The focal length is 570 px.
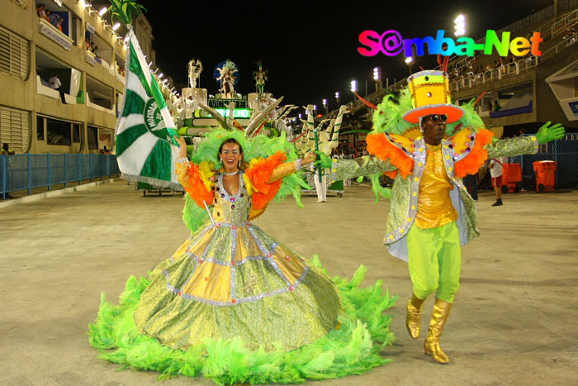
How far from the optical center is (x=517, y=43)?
28.9m

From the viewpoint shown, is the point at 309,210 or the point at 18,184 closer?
the point at 309,210

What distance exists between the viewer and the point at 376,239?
10023 millimetres

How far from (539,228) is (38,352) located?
31.5 feet

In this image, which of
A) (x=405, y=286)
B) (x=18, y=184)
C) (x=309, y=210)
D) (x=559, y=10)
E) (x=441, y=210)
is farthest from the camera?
(x=559, y=10)

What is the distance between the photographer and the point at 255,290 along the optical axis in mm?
4172

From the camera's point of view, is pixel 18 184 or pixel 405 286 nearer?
pixel 405 286

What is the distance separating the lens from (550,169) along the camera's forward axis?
20.0 meters

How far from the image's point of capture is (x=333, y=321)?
171 inches

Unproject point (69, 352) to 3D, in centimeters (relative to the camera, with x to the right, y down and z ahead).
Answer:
(-169, 123, 437)

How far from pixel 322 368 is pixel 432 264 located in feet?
3.83

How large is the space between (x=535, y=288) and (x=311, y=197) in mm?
14435

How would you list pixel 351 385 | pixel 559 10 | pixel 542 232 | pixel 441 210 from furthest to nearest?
1. pixel 559 10
2. pixel 542 232
3. pixel 441 210
4. pixel 351 385

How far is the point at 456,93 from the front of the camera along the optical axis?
40.4 metres

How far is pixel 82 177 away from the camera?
2761 centimetres

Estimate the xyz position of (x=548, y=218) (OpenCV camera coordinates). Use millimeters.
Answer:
(5757, 567, 12578)

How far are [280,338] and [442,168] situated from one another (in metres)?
1.80

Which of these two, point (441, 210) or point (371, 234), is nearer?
point (441, 210)

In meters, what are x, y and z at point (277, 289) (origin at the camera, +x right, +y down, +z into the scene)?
(-0.08, 0.72, 4.21)

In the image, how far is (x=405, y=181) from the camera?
178 inches

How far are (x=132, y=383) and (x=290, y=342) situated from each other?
3.57 feet

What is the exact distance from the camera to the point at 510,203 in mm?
16250

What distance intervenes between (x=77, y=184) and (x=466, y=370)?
25.9 meters
